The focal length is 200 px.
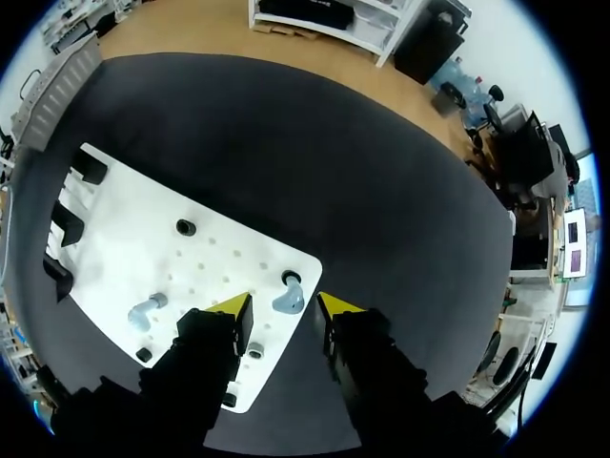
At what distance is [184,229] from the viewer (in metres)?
0.126

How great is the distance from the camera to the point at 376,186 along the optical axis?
0.161 m

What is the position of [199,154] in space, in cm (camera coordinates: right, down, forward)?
(-7.6, -5.7, 14.7)

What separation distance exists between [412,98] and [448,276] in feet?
5.215

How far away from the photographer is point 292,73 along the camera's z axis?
171mm

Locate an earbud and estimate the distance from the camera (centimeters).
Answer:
(284, 301), 10.4 centimeters

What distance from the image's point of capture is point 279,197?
0.492 feet

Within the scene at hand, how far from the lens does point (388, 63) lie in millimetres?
1168

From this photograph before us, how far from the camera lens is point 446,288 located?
0.158 metres

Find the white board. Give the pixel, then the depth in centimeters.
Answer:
(220, 259), 13.4 centimeters

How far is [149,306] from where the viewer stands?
0.103 m

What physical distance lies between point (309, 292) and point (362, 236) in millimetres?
61

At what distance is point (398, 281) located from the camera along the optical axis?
0.152 metres

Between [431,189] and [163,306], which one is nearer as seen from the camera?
[163,306]

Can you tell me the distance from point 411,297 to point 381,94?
1425 millimetres

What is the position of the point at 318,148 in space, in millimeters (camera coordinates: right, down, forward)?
(22, -62, 160)

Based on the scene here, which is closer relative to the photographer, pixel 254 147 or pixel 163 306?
pixel 163 306

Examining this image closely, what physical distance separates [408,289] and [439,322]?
70 millimetres
